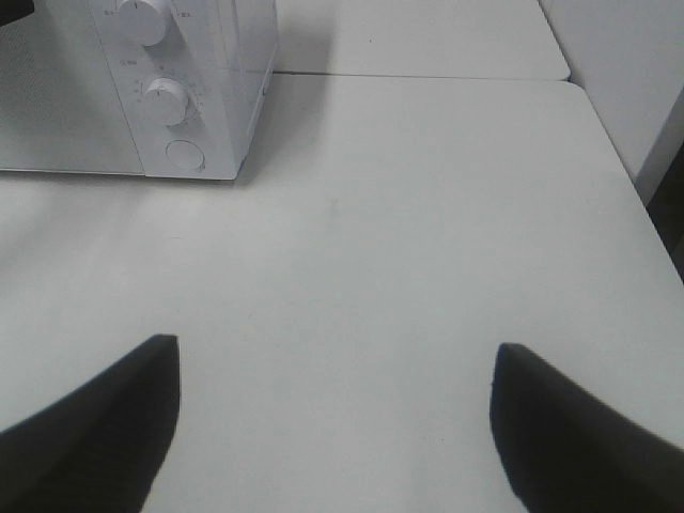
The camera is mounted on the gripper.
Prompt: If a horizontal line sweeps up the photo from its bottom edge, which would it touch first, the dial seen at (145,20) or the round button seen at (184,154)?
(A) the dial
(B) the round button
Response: (B) the round button

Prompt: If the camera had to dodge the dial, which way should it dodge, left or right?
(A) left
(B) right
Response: (B) right

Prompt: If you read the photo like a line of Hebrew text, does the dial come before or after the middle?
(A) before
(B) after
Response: (B) after

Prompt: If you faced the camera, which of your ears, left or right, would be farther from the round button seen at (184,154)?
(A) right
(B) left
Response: (B) left

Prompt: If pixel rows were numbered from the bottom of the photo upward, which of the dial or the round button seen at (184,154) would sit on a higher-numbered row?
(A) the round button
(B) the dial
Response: (B) the dial

